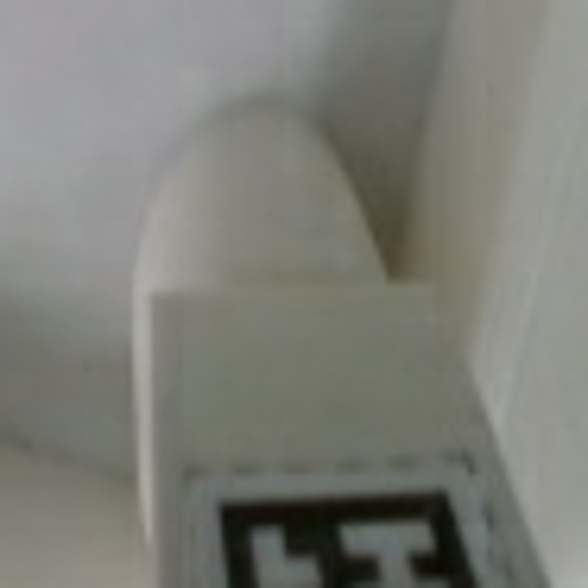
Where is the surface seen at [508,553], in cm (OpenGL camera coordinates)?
(1.7, -1.2, -8.2)

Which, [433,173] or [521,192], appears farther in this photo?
[433,173]

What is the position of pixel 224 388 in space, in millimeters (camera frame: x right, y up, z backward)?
(-7, -5, -93)

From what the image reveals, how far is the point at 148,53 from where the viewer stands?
129mm

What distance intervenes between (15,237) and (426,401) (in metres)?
0.063

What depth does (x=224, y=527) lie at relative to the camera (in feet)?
0.268

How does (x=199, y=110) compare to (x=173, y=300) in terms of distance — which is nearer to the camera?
(x=173, y=300)

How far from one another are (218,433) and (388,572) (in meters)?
0.018

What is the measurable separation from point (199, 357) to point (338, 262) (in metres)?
0.025

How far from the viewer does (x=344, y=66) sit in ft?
0.440

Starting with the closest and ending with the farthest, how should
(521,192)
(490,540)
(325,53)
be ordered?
(490,540), (521,192), (325,53)

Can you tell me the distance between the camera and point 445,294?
0.126 meters

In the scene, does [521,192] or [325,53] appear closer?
[521,192]

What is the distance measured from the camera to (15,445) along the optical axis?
0.451 feet

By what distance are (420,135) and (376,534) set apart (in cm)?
6.1

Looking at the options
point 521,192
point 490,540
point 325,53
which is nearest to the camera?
point 490,540

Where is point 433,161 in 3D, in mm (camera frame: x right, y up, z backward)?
(18, 10, -135)

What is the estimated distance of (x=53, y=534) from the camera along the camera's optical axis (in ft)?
0.420

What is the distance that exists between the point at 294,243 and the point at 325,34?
0.023 metres

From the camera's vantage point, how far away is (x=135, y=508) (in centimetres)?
13.8

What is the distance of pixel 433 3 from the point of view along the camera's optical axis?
134 mm

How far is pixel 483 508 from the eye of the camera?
86 millimetres

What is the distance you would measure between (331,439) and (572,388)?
0.041m
